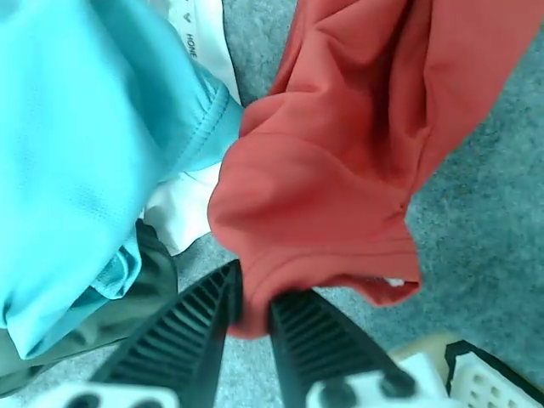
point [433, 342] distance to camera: 23 cm
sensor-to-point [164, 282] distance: 22 cm
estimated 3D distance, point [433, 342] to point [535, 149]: 12 cm
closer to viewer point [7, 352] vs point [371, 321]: Point [7, 352]
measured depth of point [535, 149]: 20 cm
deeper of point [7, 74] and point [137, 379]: Point [7, 74]
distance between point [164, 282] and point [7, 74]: 12 cm
